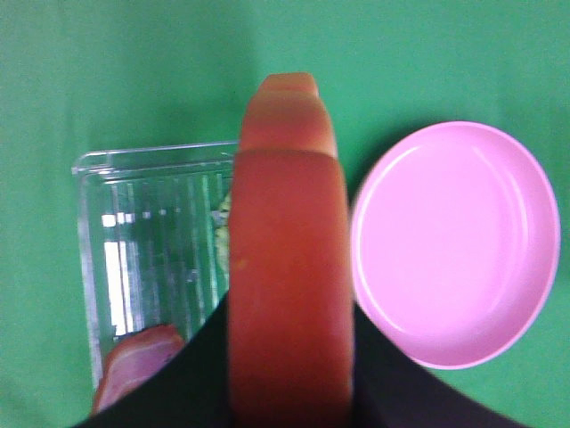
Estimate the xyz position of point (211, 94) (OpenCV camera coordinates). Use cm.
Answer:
(-5.6, -7.8, 34.1)

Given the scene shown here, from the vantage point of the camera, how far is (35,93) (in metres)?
0.31

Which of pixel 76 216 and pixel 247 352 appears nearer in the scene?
pixel 247 352

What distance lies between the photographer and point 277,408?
6.3 centimetres

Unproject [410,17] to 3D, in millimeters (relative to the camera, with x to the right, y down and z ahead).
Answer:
(111, -155, 387)

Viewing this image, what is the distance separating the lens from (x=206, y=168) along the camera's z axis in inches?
13.35

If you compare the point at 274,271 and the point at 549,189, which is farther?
the point at 549,189

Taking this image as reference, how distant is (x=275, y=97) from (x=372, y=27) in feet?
1.05

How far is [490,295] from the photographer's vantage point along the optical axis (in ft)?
1.34

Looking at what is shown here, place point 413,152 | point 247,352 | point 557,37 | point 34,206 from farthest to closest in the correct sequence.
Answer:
1. point 557,37
2. point 413,152
3. point 34,206
4. point 247,352

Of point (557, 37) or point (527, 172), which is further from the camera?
point (557, 37)

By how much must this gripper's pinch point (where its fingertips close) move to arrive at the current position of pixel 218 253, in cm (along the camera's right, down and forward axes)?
(-5.0, 1.4, 21.9)

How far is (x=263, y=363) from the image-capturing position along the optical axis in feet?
0.20

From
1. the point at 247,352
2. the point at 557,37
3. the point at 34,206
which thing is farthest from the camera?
the point at 557,37

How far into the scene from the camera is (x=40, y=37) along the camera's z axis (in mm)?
307

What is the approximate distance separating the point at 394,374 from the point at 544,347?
17.96 inches

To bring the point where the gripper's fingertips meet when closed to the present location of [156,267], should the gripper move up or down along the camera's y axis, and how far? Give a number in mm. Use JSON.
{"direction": "down", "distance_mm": 23}

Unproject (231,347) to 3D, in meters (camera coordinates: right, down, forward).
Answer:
(-0.008, 0.022, 0.063)

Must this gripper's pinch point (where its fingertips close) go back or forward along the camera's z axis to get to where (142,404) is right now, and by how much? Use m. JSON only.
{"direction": "back", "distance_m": 0.056}

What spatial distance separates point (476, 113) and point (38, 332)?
0.40 metres

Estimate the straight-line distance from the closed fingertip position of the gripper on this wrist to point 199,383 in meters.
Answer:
0.05

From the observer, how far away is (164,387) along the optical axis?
70mm

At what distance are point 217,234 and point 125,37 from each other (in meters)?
0.16

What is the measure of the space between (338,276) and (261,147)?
0.084 ft

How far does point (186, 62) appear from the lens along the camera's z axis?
335 millimetres

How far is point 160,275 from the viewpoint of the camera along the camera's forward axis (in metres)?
0.33
